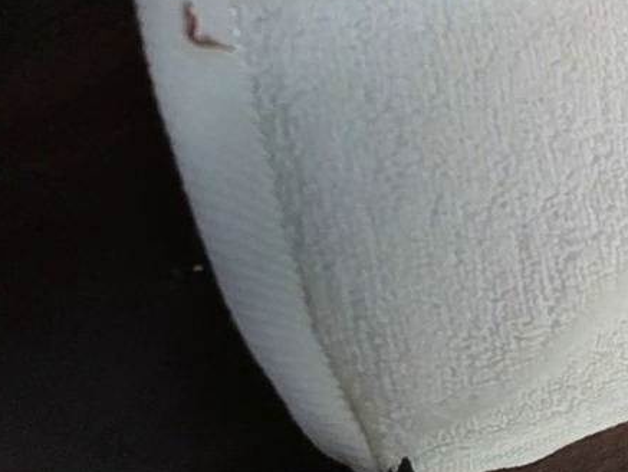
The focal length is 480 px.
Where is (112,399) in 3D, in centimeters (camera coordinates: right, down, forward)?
(-4.3, 3.4, 9.3)

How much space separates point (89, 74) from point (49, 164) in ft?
0.058

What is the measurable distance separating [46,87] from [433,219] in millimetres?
72

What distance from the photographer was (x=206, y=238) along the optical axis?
8.2 cm

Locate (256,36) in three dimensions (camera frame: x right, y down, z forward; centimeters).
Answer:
(-0.9, -3.1, 7.1)

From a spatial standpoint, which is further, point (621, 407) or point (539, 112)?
point (621, 407)

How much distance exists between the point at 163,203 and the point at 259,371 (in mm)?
36

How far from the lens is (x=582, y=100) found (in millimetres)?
73

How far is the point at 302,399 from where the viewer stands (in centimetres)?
9.0

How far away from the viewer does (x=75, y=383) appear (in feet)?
0.300

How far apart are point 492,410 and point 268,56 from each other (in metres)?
0.081

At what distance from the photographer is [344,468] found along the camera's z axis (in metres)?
0.087

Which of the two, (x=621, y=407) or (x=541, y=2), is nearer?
(x=541, y=2)

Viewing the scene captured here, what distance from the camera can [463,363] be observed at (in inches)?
3.44

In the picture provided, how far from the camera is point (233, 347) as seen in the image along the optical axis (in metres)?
0.089

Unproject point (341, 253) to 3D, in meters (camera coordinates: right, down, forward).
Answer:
(0.005, 0.003, 0.082)

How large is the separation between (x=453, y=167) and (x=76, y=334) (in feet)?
0.256

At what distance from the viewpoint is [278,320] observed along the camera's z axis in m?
0.085

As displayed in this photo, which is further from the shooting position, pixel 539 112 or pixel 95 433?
pixel 95 433

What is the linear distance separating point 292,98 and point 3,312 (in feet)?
0.241

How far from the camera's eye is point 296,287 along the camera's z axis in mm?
83
